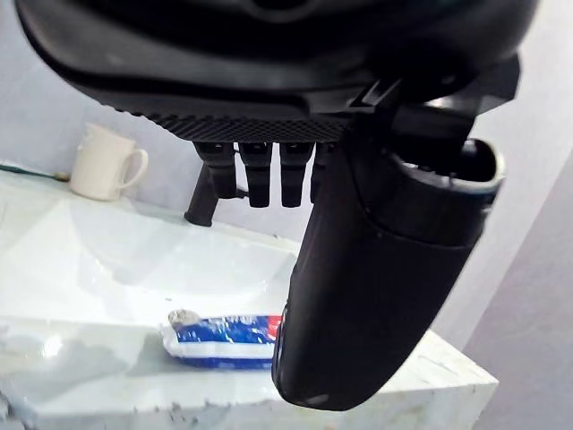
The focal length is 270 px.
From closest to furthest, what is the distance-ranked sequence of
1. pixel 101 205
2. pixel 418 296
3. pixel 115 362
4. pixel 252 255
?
pixel 418 296, pixel 115 362, pixel 101 205, pixel 252 255

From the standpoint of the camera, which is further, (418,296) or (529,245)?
(529,245)

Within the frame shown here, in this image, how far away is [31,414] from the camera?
149mm

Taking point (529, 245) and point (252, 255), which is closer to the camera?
point (252, 255)

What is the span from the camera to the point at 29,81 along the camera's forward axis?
442 mm

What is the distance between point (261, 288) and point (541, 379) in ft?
3.00

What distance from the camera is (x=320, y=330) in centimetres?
6.7

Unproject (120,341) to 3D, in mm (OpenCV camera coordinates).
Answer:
(-139, 88, 215)

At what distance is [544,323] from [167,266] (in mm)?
1085

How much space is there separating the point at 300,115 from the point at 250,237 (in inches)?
23.03

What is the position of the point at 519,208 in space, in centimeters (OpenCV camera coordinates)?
(69.9, -6.1, 88.5)

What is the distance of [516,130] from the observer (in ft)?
2.60

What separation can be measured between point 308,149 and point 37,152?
0.58 meters

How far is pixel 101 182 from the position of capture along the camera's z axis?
45.8 centimetres

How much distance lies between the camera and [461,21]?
4.2 centimetres

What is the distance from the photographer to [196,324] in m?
0.22

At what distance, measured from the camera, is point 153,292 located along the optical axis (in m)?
0.49

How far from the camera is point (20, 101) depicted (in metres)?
0.45

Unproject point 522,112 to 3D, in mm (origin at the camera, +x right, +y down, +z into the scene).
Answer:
(626, -324, 782)

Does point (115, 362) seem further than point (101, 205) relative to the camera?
No

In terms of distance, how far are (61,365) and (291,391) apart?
19.1cm

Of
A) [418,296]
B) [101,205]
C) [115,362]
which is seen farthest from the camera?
[101,205]

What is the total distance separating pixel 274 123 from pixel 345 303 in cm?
4.8
